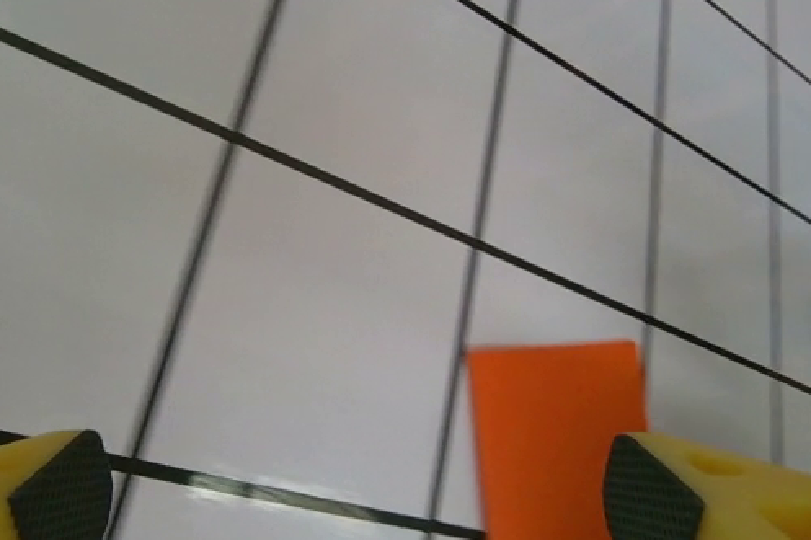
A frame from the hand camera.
How far is the orange sheet near (552, 403) laterally from where the fingertips are? About 76 millimetres to the right, I think.
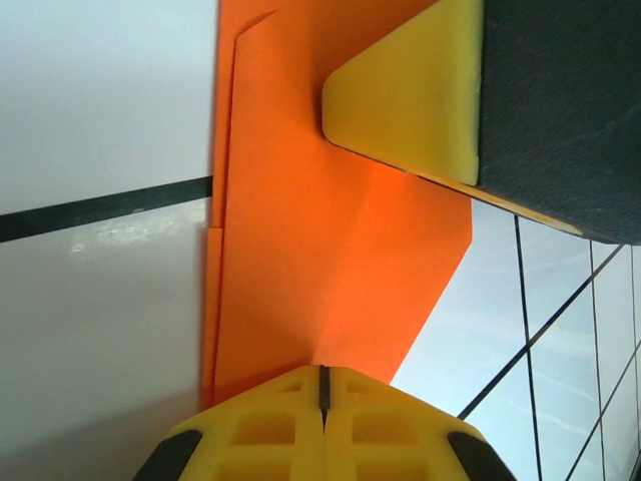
How far is the orange sheet near (342, 248) laterally from where the fingertips are? About 5 millimetres to the right, I think.
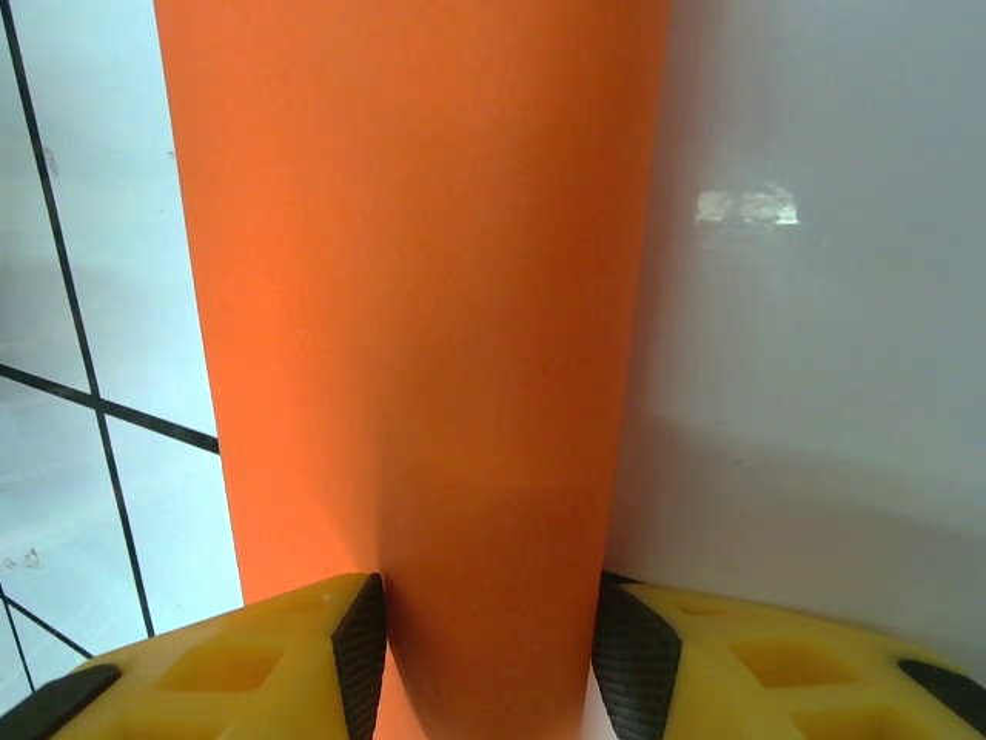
How far is the orange sheet near (416, 173) laterally from where the fingertips are? About 11 millimetres to the left, I think.
